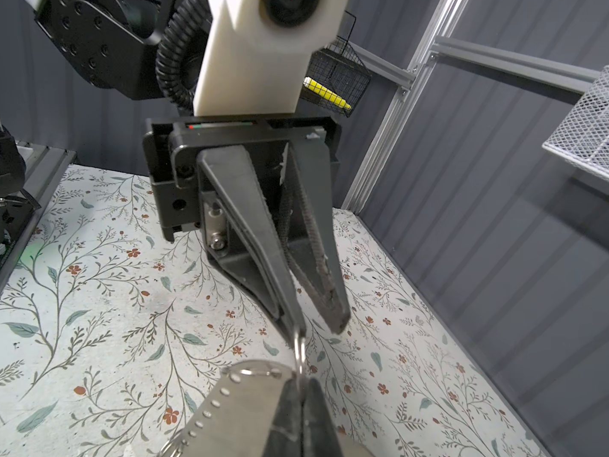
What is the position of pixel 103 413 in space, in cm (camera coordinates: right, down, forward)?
(-19.6, 16.9, 27.8)

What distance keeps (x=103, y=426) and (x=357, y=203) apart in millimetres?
795

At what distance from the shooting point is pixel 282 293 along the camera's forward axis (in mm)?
108

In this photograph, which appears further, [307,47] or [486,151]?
[486,151]

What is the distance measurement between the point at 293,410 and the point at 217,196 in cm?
8.3

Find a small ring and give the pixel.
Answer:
[300,347]

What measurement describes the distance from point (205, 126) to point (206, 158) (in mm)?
24

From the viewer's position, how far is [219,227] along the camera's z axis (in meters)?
0.15

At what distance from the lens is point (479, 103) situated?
0.63 meters

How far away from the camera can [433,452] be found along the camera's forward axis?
0.37 metres

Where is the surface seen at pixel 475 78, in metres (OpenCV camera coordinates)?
(0.378, -0.310, 0.640)

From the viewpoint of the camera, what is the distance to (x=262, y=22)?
0.319 ft

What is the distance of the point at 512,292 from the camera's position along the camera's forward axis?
54.1 centimetres

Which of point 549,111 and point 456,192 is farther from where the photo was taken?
point 456,192

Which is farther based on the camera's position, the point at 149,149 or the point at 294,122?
the point at 294,122

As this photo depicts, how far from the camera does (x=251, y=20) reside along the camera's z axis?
0.10 m

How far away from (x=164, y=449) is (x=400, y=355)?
37.0 centimetres

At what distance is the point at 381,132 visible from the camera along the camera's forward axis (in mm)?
829
